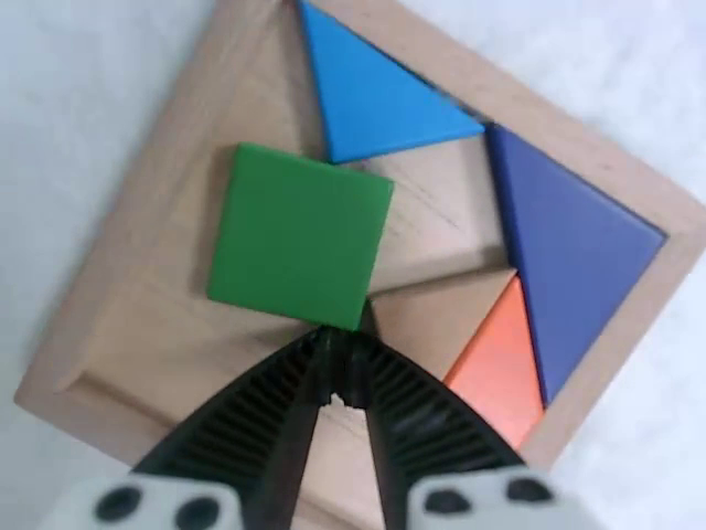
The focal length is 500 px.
Operator: Would you mind estimating how wide the green square located at (300,236) is?
Robot: 1.5in
Operator: In this picture, how far from the camera is the dark blue triangle located at (574,254)?
Robot: 4.6in
Operator: what's the real distance the light blue triangle located at (375,93) to the dark blue triangle located at (574,254)
Robot: 2.3in
